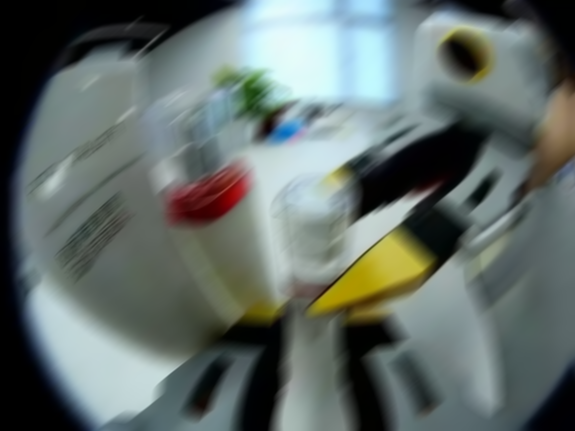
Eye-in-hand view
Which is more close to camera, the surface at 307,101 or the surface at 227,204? the surface at 227,204
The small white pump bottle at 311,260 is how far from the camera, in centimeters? 7.4 cm
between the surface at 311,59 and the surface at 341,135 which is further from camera the surface at 311,59
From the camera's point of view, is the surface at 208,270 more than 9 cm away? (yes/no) no
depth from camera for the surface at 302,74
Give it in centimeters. 159.6 cm
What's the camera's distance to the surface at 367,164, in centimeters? 9.2 cm
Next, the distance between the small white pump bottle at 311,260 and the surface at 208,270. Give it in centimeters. 4.3 cm
